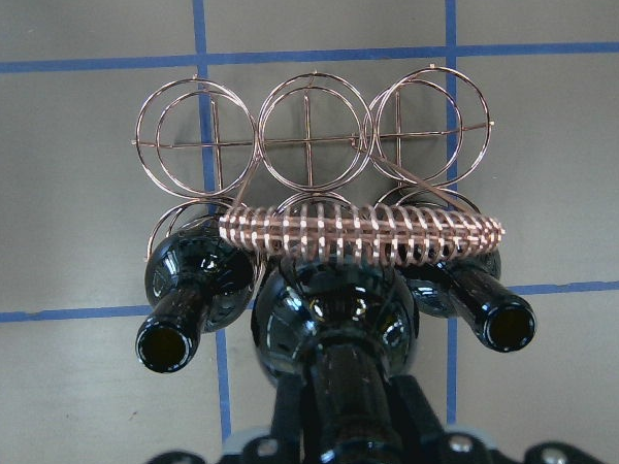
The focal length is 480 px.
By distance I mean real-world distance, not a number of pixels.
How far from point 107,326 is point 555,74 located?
0.509 metres

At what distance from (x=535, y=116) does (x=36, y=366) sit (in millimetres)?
560

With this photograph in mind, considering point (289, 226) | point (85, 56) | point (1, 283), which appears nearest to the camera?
point (289, 226)

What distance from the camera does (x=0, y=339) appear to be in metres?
0.481

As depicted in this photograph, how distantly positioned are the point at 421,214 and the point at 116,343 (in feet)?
1.388

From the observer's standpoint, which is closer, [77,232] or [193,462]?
[193,462]

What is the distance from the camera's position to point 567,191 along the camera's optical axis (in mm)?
478

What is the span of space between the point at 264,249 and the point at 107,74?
0.374m

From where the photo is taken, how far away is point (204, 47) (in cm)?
44.6

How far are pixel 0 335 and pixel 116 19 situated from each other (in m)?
0.331

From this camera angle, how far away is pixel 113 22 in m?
0.440

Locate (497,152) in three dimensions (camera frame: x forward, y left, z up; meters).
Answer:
(0.469, -0.187, 0.079)

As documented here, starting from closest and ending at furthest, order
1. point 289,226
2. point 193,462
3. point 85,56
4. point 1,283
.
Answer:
1. point 193,462
2. point 289,226
3. point 85,56
4. point 1,283

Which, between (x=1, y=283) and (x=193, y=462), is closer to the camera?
(x=193, y=462)

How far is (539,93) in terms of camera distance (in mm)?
462

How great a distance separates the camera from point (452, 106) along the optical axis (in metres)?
0.461

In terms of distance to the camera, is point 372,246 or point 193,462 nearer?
point 193,462

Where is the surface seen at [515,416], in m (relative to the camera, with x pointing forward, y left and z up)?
(0.513, -0.222, -0.199)

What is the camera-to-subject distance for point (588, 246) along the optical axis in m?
0.488

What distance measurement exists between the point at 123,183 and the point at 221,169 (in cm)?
9.6

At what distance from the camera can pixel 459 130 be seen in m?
0.449

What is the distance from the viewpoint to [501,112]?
1.522ft

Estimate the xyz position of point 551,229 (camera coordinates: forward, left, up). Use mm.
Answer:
(484, -247, 3)
